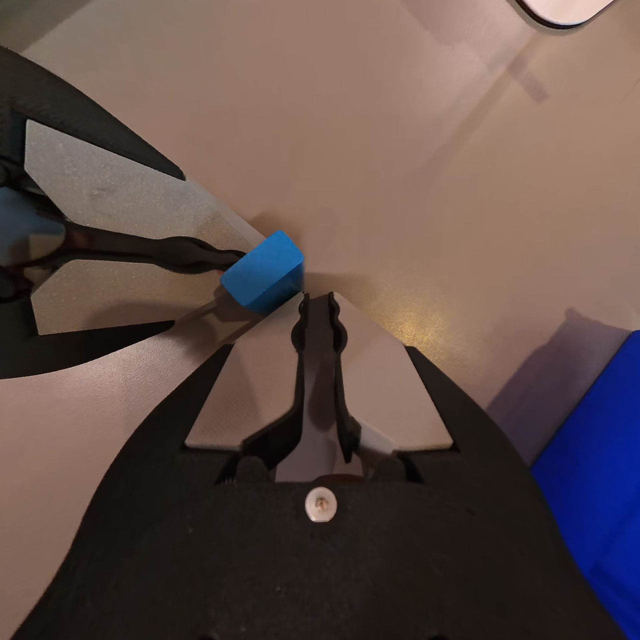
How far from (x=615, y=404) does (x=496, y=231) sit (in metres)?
0.112

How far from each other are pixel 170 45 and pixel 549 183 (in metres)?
0.250

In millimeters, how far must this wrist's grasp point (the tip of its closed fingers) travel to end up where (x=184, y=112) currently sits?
138

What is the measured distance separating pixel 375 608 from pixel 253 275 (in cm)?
8.6

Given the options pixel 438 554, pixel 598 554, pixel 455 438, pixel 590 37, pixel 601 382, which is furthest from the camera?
pixel 590 37

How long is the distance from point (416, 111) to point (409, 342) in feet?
0.477

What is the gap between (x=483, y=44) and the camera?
0.574 ft

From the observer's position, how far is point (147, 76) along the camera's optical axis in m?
0.162

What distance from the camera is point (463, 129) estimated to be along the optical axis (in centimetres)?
17.0

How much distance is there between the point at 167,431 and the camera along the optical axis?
0.066 meters

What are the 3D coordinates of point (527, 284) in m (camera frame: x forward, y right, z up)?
(0.164, 0.127, 0.022)

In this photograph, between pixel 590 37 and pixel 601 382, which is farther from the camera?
pixel 590 37

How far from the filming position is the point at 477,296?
163 mm

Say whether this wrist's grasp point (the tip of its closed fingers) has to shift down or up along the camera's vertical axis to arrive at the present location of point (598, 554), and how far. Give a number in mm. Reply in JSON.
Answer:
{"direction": "down", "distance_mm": 106}

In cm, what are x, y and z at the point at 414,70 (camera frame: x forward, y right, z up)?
(17.1, 6.0, 15.9)

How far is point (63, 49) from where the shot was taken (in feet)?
0.528

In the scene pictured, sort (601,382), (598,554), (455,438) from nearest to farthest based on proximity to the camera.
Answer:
1. (455,438)
2. (598,554)
3. (601,382)

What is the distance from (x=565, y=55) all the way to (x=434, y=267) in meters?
0.171

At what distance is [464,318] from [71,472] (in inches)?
9.28

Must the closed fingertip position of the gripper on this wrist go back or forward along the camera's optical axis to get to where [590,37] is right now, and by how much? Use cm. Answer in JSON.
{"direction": "forward", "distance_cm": 2.6}

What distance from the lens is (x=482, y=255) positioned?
165 millimetres

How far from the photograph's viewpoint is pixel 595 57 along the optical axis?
0.584ft

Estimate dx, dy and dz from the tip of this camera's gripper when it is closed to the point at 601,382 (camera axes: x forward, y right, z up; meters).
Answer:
(0.004, 0.165, -0.051)

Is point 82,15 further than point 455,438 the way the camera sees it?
Yes

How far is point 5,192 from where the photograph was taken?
8.6 centimetres

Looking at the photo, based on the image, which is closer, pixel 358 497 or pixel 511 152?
pixel 358 497

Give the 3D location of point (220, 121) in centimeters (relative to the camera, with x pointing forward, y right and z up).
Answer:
(16.3, -6.0, 12.0)
